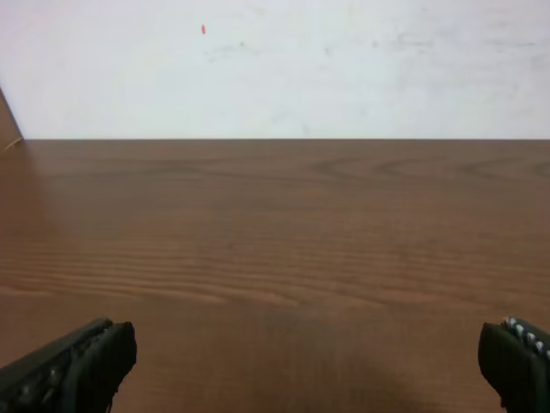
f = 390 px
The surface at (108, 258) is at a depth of 39.5 centimeters.
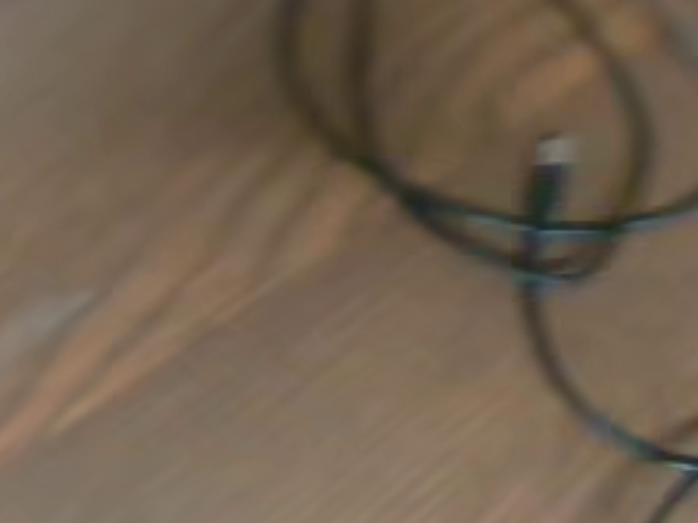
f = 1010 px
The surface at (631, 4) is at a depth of 44.3 centimeters.
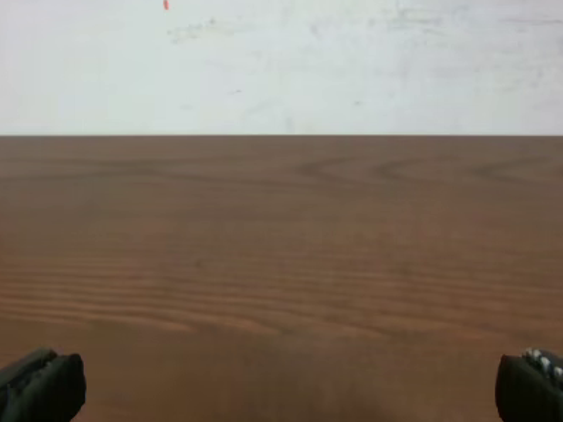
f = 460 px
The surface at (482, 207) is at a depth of 44.5 centimeters.
